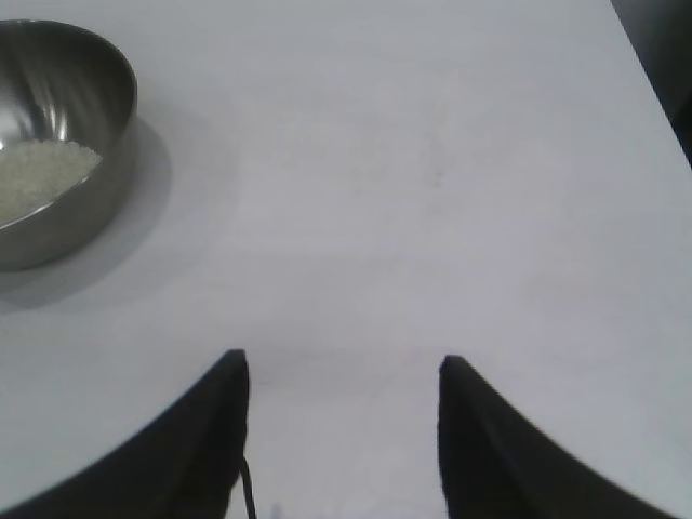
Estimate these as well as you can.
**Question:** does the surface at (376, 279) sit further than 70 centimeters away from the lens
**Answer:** No.

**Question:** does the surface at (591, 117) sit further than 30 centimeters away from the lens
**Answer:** Yes.

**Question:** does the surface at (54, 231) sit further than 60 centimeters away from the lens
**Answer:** No.

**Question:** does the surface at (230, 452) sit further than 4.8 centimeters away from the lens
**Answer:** Yes.

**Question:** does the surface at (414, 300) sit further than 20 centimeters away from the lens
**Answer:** Yes.

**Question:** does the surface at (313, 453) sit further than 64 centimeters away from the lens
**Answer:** No.

